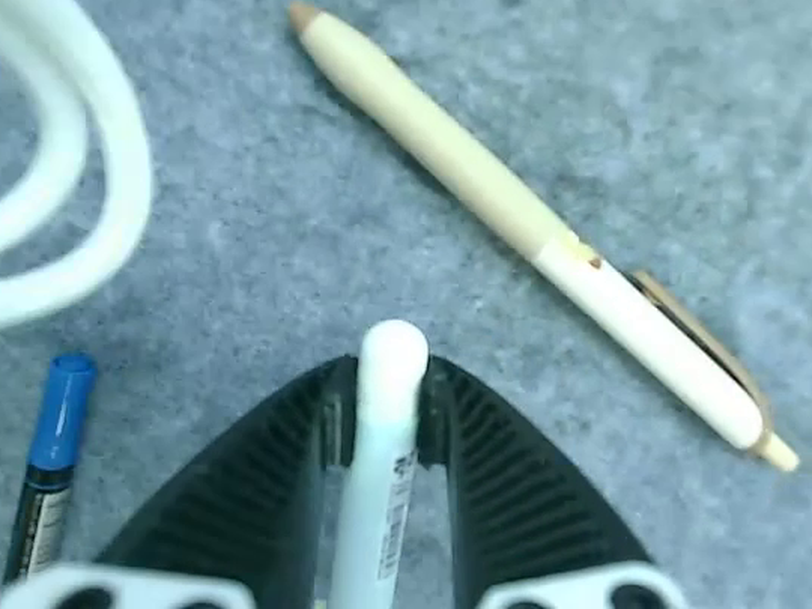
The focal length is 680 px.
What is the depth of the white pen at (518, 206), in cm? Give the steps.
Actual size ≈ 14.4 cm
Endpoints: (292, 3), (798, 457)
Size in pixels = √((798 − 292)² + (457 − 3)²) = 680 px
Depth = focal length × actual size / size in pixels = 680 × 14.4 / 680 = 14.4 cm
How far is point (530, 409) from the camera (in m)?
0.155
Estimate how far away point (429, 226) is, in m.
0.145
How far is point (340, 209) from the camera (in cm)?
14.5
